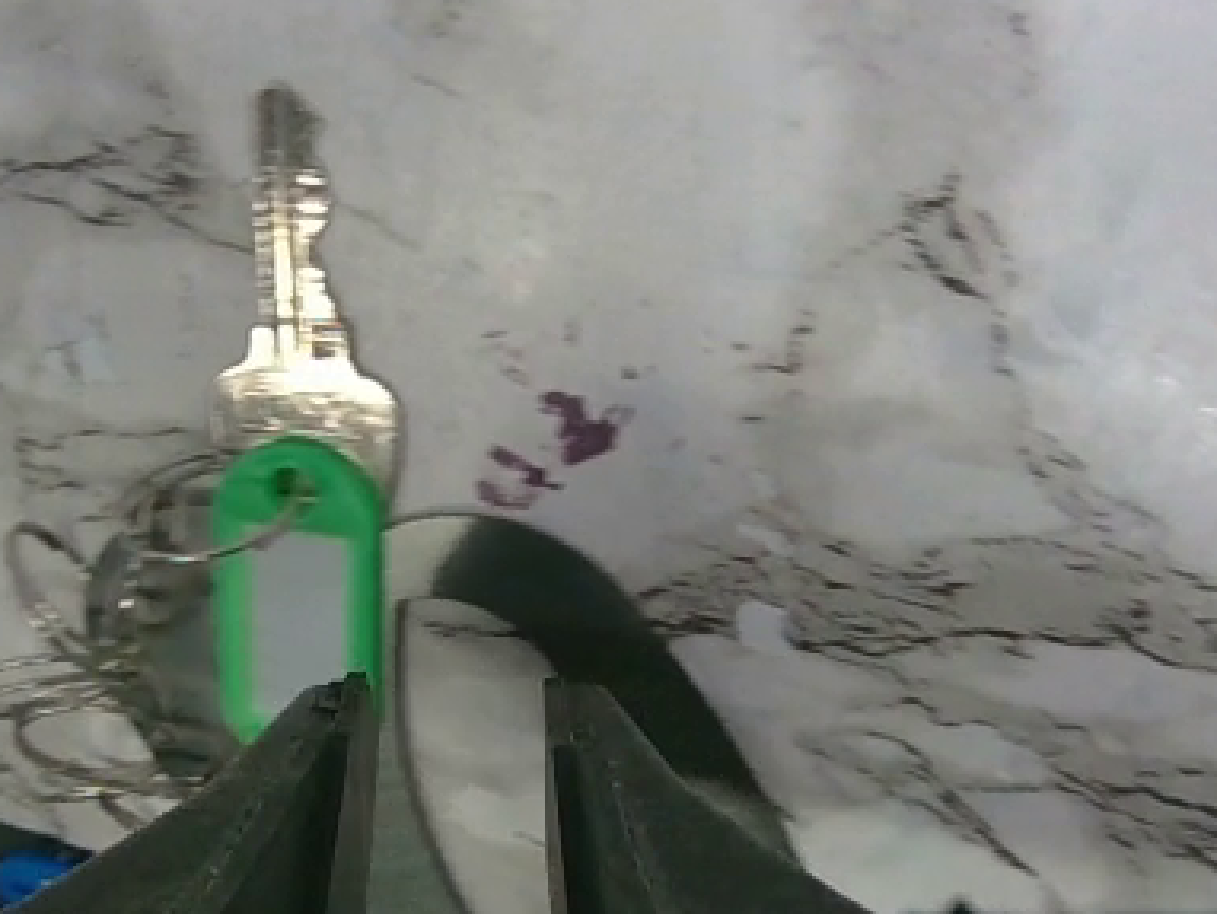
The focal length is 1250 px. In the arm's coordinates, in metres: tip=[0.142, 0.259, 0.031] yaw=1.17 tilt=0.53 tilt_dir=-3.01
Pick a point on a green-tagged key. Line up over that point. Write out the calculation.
Green-tagged key: at (297, 593)
Going straight down, the gripper lands at: (501, 644)
Offset right in the image ≈ -0.026 m
Offset up in the image ≈ 0.006 m
Image right, in the arm's axes = (cos(yaw), sin(yaw)) = (cos(1.17), sin(1.17)) = (0.390, 0.921)
Image up, in the arm's axes = (-sin(yaw), cos(yaw)) = (-0.921, 0.390)
Move = offset right · image right + offset up · image up = -0.026 · (0.390, 0.921) + 0.006 · (-0.921, 0.390) = (-0.016, -0.022) m
Goal = tip + move = (0.142, 0.259) + (-0.016, -0.022) = (0.126, 0.237) m
Length of the move = √((-0.016)² + (-0.022)²) = 0.027 m
Already lined up (within 0.02 m)? 0.027 ≥ 0.02, so no
